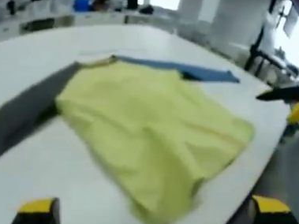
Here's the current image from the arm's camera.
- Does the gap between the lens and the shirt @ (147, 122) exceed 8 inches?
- yes
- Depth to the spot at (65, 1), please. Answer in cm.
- 175.0 centimetres
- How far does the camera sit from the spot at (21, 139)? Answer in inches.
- 7.7 inches
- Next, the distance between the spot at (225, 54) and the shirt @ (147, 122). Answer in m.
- 5.423 metres
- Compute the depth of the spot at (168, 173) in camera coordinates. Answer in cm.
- 19.3 centimetres
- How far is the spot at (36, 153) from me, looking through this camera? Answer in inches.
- 7.3 inches
